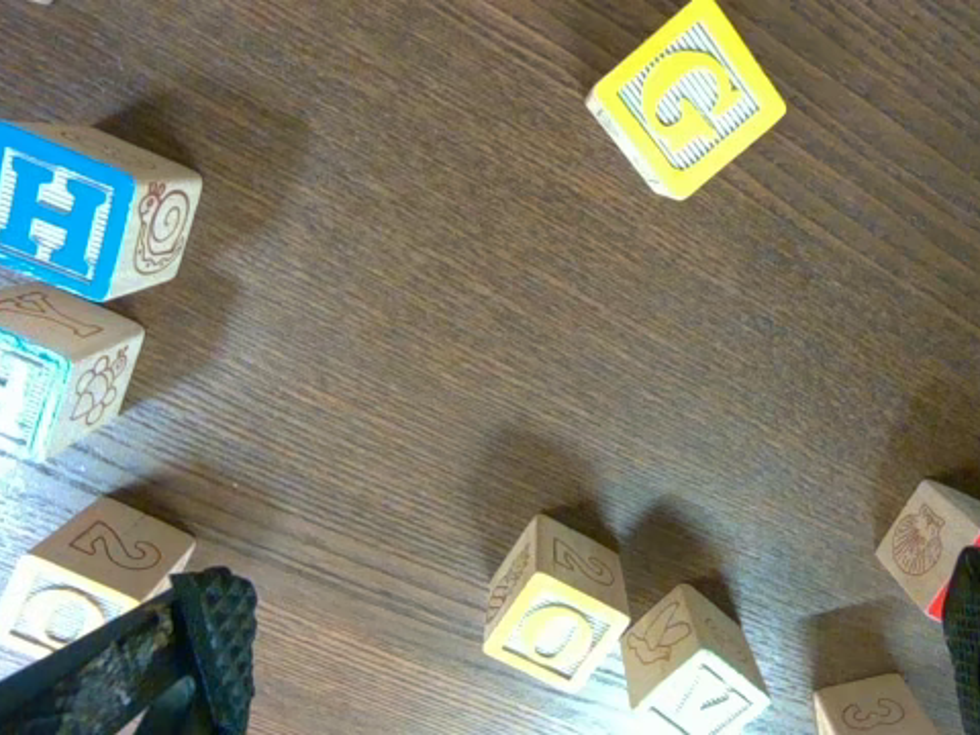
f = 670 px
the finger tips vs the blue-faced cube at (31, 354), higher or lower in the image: lower
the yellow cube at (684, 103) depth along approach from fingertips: 7.9 centimetres
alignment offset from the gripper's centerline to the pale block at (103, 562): left by 12.5 centimetres and down by 5.0 centimetres
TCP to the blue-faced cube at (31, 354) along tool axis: 6.5 centimetres
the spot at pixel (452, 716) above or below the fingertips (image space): below
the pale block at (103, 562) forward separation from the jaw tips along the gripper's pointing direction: 6.2 centimetres
